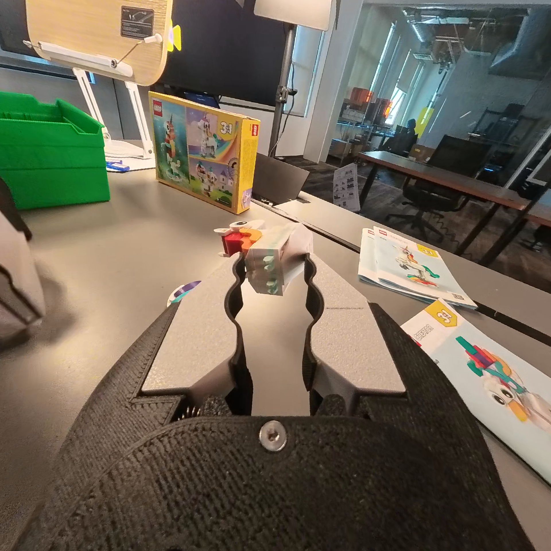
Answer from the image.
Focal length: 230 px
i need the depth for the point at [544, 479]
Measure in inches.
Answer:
Roughly 6.1 inches
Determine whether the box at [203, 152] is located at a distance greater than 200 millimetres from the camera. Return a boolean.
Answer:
True
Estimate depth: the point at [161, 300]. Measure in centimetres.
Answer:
Roughly 22.2 centimetres
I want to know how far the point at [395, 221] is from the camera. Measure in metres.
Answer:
Roughly 2.796 metres
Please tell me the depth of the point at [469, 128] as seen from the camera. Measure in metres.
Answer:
Roughly 4.402 metres
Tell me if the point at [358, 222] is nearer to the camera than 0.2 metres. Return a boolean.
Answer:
False
